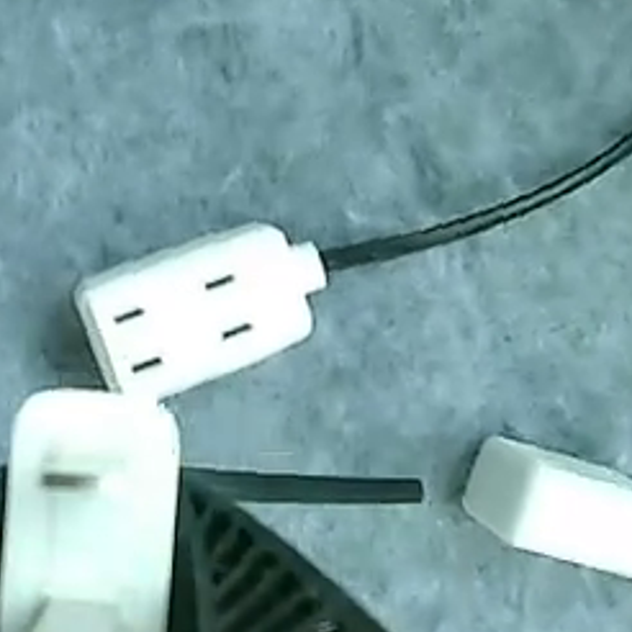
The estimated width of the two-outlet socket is 0.030m.
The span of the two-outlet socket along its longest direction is 0.059m.
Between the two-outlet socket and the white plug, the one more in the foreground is the white plug.
